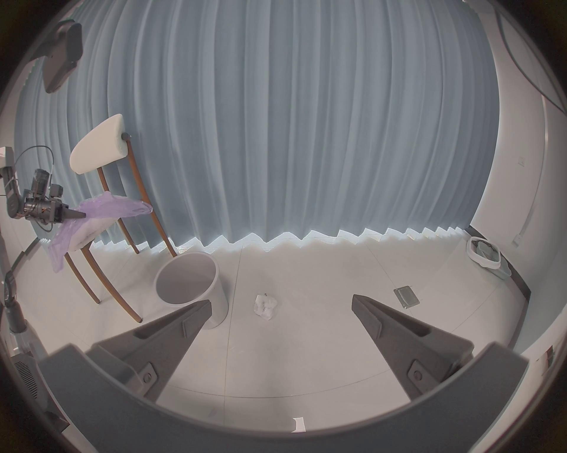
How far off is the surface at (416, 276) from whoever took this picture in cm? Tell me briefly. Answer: I'd say 63.3 cm.
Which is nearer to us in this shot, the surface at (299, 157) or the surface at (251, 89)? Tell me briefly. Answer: It looks like the surface at (251, 89) is nearer.
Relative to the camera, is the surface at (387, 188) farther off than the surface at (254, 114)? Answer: Yes.
